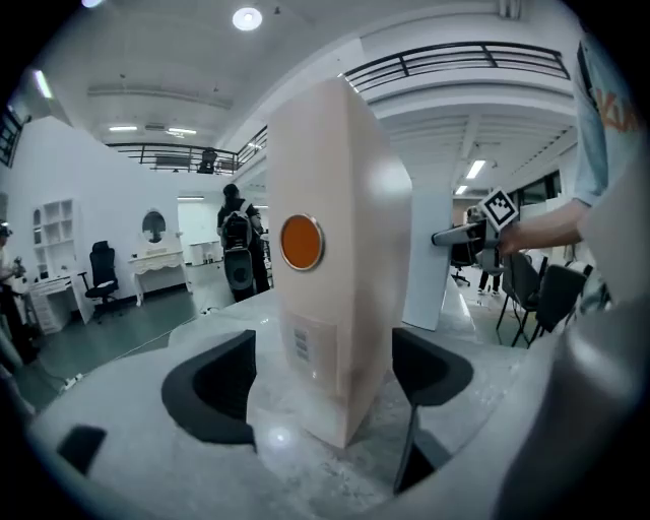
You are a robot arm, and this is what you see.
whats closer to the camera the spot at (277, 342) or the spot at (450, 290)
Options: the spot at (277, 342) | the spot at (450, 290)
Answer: the spot at (277, 342)
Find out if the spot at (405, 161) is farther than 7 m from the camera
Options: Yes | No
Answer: No
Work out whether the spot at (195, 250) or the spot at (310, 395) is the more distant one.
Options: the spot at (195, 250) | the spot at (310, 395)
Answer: the spot at (195, 250)
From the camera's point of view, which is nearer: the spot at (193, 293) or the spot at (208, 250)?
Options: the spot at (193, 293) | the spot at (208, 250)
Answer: the spot at (193, 293)
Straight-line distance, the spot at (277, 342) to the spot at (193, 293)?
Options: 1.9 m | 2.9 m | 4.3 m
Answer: 2.9 m
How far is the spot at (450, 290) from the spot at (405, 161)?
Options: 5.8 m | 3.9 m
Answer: 3.9 m
